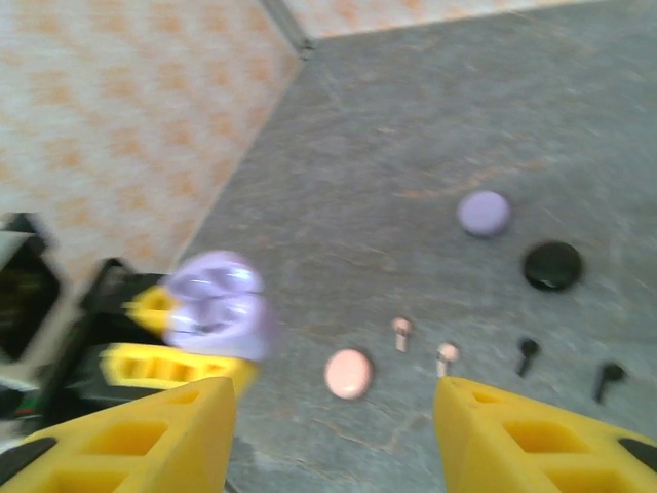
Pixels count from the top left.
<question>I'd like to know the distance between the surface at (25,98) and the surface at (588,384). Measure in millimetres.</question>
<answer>760 millimetres.</answer>
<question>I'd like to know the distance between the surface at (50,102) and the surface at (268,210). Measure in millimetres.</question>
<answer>357 millimetres.</answer>
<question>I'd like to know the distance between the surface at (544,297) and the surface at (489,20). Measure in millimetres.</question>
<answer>428 millimetres.</answer>
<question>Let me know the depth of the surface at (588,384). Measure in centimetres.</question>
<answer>31.5 centimetres.</answer>
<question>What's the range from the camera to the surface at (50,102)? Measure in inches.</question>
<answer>23.3 inches.</answer>
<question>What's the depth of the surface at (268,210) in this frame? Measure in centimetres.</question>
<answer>63.5 centimetres.</answer>
